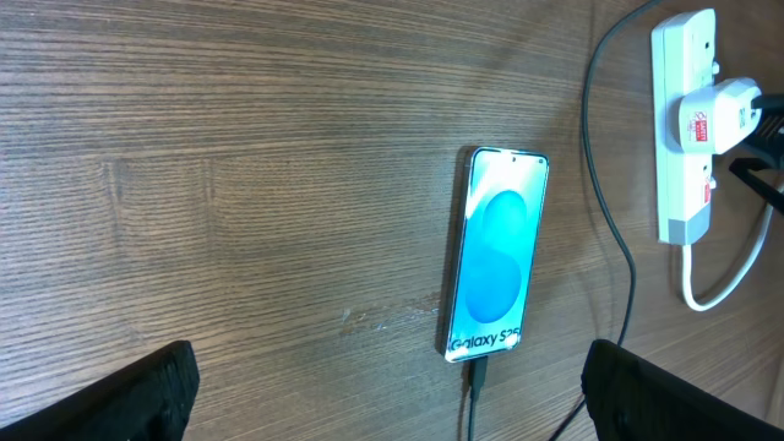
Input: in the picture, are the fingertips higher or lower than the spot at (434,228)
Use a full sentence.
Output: In the picture, the fingertips appear lower than the spot at (434,228).
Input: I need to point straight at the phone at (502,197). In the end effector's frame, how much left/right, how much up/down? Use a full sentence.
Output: To center the phone at (502,197) on the tool axis, the gripper moves 0.073 metres right and 0.030 metres down.
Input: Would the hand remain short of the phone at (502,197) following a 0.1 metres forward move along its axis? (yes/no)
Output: Yes
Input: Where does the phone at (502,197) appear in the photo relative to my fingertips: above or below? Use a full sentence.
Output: The phone at (502,197) appears above the fingertips in the photo.
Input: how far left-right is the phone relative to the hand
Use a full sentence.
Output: The side offset from the fingertips to the phone works out to 0.073 metres right.
